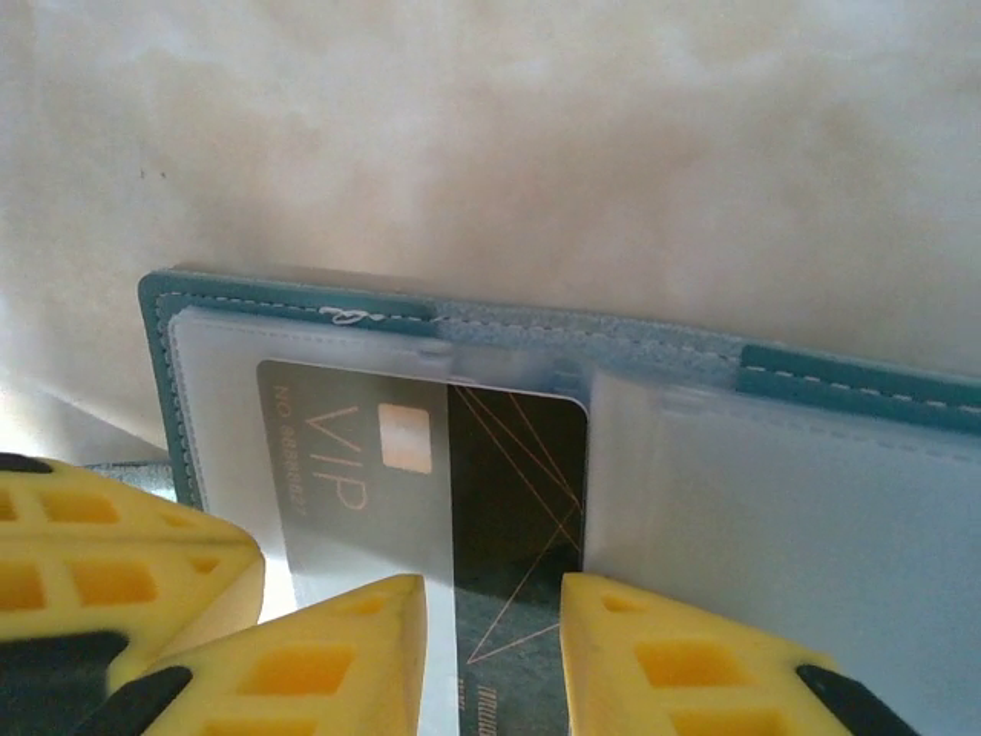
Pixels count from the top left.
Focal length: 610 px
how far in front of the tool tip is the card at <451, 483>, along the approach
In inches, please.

0.4 inches

